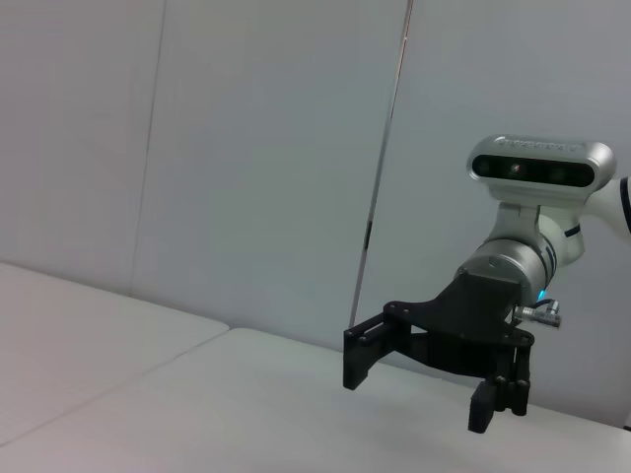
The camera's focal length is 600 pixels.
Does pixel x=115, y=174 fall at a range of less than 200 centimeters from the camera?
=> Yes.
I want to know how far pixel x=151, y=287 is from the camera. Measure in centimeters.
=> Pixel x=151, y=287 lies at roughly 95.1 centimeters from the camera.
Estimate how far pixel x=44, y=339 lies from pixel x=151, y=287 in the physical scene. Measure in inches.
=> A string stretched from pixel x=151, y=287 to pixel x=44, y=339 would measure 9.3 inches.
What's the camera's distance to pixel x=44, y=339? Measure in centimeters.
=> In this image, the depth of pixel x=44, y=339 is roughly 73.1 centimeters.
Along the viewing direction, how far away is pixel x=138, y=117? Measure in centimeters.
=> The camera sees pixel x=138, y=117 at a depth of 92.8 centimeters.
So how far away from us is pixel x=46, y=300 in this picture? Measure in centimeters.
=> The camera sees pixel x=46, y=300 at a depth of 87.9 centimeters.
